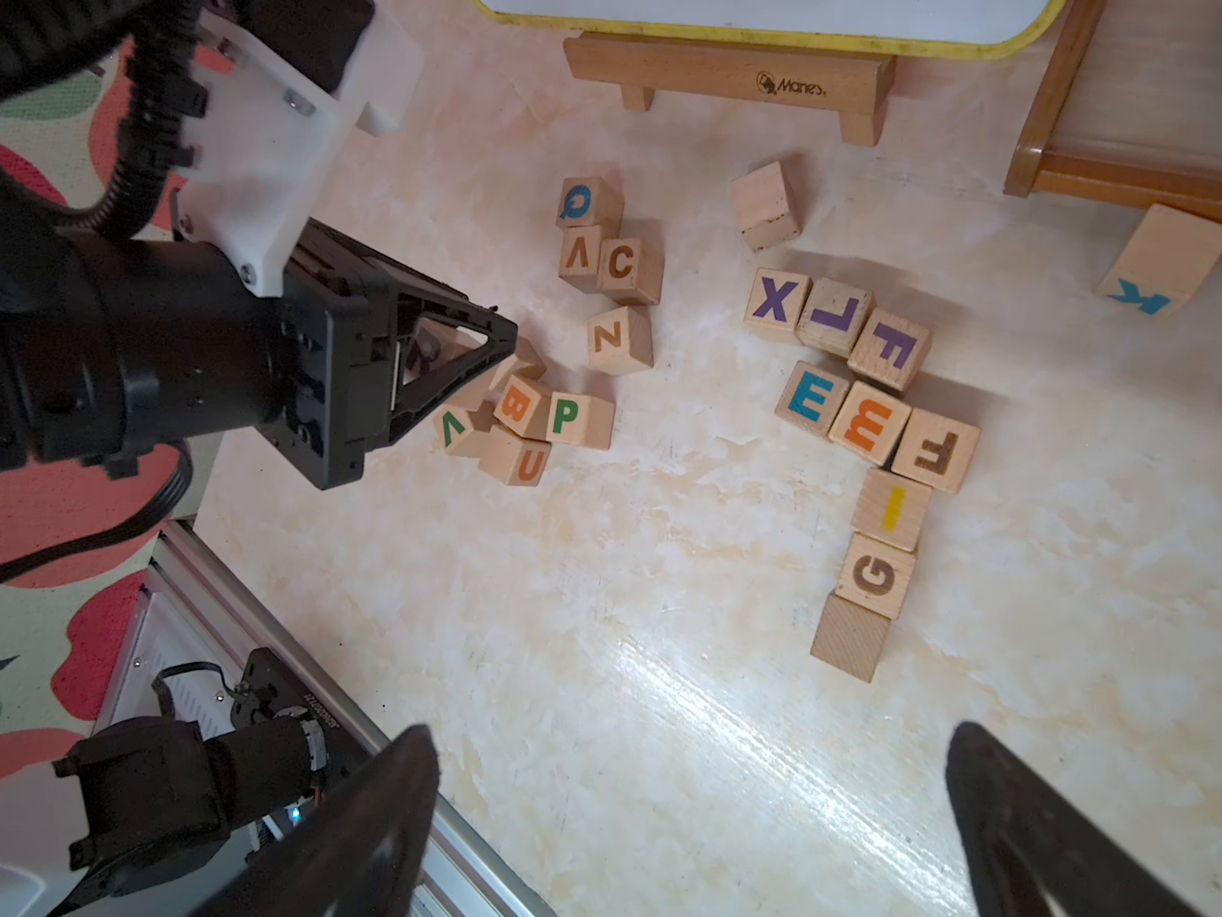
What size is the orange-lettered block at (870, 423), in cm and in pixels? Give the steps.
Real size ~ 2.9 cm
Edges: (841, 408), (898, 437)
Apparent size = sqrt((898 - 841)**2 + (437 - 408)**2) = 64 px
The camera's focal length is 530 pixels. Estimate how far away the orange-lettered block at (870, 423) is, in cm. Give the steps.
Distance = focal length * real size / apparent size = 530 * 2.9 / 64 = 24.0 cm
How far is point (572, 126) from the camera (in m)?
0.383
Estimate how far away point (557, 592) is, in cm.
34.9
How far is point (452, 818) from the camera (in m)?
0.367
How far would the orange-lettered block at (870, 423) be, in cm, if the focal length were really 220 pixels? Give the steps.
Distance = focal length * real size / apparent size = 220 * 2.9 / 64 = 10.0 cm
